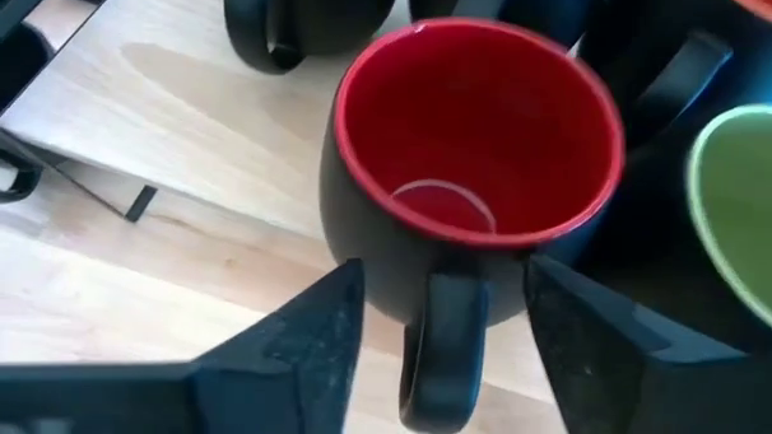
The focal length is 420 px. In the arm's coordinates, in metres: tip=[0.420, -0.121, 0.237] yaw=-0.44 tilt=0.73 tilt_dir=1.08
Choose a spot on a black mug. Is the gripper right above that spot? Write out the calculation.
Black mug: at (312, 14)
Going straight down, the gripper lands at: (420, 317)
Error right in the picture: about -0.056 m
Error up in the picture: about 0.140 m
Picture right, in the arm's axes = (cos(yaw), sin(yaw)) = (cos(-0.44), sin(-0.44)) = (0.905, -0.426)
Picture up, in the arm's axes = (-sin(yaw), cos(yaw)) = (0.426, 0.905)
Move = error right * picture right + error up * picture up = -0.056 * (0.905, -0.426) + 0.140 * (0.426, 0.905) = (0.009, 0.151) m
Target = tip + move = (0.420, -0.121) + (0.009, 0.151) = (0.429, 0.030) m
Length of the move = sqrt(0.009^2 + 0.151^2) = 0.151 m
Lined up (within 0.02 m)? 0.151 >= 0.02, so no
